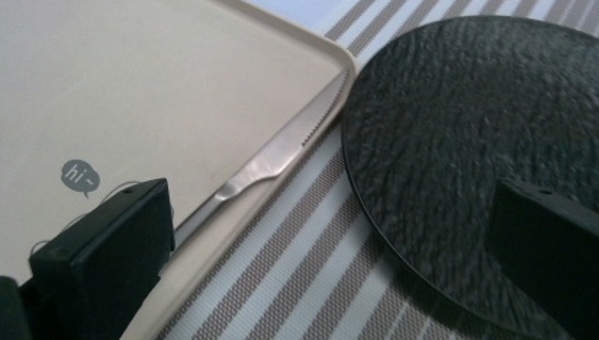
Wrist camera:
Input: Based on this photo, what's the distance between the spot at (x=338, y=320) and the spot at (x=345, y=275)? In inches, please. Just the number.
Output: 0.9
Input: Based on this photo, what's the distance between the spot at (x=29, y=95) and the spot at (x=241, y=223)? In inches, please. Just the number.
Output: 7.9
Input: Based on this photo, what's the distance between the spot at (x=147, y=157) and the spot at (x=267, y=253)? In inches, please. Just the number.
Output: 4.1
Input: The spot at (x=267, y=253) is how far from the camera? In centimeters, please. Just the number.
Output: 18.1
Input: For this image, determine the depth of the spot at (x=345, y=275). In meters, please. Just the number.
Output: 0.174
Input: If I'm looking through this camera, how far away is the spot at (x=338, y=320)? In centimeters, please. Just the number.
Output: 16.4
